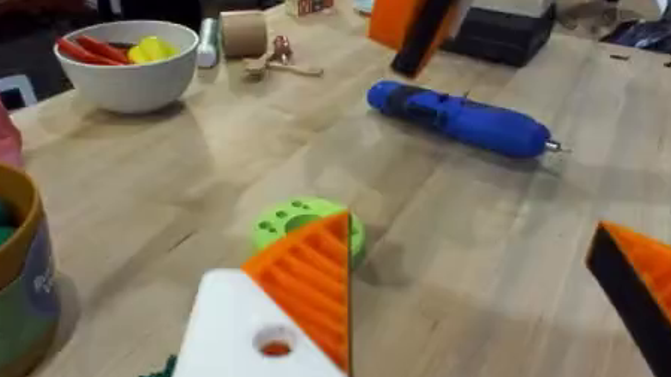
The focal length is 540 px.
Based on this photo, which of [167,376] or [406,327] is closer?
[167,376]

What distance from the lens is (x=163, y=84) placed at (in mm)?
581

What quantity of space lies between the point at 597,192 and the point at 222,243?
0.351 m

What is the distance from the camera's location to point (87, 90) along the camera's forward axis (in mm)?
581

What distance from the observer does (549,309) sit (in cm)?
38.8

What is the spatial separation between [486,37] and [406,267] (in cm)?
47.1

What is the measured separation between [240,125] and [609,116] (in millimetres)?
436

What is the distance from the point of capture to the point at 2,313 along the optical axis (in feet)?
0.952

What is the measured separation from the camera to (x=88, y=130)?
58.9 centimetres

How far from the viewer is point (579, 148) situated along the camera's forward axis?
23.06 inches

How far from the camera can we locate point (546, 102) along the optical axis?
68.1 cm

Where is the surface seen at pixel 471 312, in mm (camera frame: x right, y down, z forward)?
(97, 88, 383)

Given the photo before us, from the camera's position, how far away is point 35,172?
51.7 cm

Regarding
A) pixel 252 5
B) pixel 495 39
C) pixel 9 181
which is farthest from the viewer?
pixel 252 5

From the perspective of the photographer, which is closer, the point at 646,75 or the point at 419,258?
the point at 419,258

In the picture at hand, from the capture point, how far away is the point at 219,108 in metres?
0.642

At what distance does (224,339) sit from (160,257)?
0.314 meters

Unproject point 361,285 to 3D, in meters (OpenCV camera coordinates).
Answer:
(0.019, 0.072, 0.401)

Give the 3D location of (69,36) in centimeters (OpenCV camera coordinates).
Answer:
(-29.9, -17.1, 62.2)

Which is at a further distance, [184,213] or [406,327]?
[184,213]

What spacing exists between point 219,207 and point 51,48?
306.9cm

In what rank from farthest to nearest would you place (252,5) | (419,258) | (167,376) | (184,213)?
1. (252,5)
2. (184,213)
3. (419,258)
4. (167,376)

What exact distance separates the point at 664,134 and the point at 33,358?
2.137 ft
